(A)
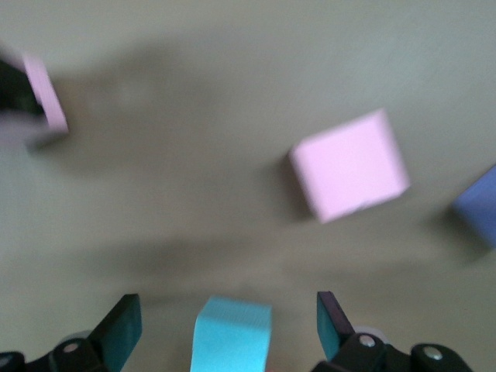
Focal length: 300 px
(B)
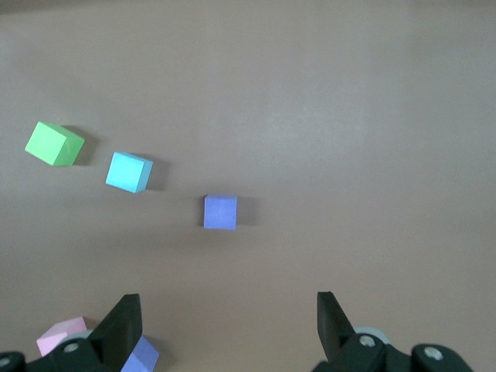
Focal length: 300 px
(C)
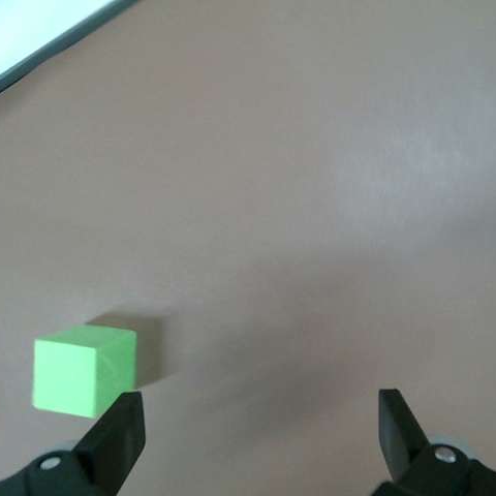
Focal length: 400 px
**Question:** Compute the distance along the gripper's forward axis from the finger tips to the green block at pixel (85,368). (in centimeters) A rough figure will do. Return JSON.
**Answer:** {"value_cm": 17}

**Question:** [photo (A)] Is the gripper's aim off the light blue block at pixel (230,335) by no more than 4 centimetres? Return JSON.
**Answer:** {"value": false}

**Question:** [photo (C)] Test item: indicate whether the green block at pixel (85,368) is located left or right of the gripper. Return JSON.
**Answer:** {"value": "left"}

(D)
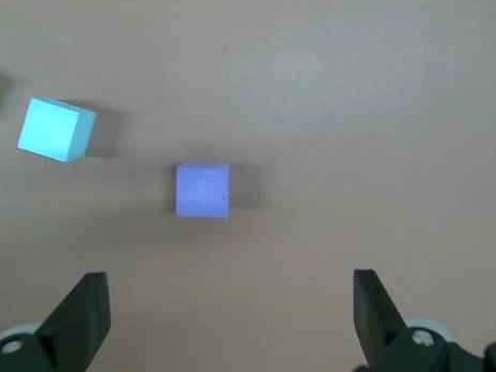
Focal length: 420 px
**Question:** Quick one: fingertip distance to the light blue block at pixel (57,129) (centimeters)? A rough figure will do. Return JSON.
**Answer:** {"value_cm": 40}

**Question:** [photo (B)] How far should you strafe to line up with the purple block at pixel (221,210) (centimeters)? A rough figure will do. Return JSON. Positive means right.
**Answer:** {"right_cm": -4}

